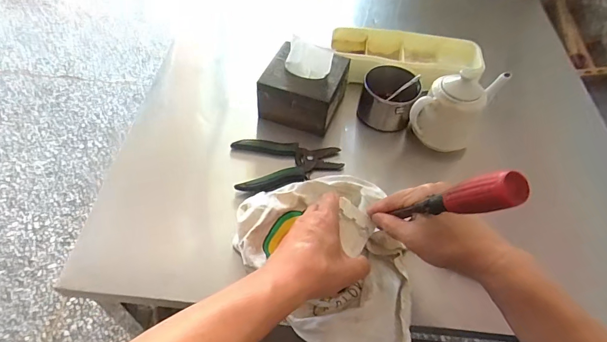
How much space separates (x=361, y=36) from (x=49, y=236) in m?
0.890

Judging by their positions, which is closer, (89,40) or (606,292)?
(606,292)

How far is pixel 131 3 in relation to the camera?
1.652m

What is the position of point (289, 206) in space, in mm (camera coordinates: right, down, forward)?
(-18, 46, 512)

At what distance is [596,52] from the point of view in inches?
64.91

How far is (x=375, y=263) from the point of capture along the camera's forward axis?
0.486 meters

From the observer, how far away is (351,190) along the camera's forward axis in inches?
21.96

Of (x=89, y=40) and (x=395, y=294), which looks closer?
(x=395, y=294)

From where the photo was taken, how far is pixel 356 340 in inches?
17.29

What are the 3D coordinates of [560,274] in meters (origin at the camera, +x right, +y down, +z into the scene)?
(0.590, 0.236, 0.916)

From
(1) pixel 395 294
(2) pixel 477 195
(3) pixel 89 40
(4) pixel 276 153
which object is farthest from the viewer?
(3) pixel 89 40

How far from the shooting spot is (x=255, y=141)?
2.031ft

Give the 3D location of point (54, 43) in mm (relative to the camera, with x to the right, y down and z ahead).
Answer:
(-931, -476, 1478)

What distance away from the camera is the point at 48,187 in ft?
3.551

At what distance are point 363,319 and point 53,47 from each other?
5.114 feet

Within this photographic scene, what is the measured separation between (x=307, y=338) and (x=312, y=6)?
4.958 feet

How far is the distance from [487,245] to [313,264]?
16.0 centimetres

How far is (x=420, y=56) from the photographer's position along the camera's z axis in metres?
0.748

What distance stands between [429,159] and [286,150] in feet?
0.806

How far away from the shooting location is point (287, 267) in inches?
14.57

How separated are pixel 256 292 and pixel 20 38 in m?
1.649

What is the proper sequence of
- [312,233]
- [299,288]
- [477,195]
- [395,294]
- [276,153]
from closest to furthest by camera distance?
[477,195]
[299,288]
[312,233]
[395,294]
[276,153]

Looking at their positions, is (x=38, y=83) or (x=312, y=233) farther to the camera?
(x=38, y=83)
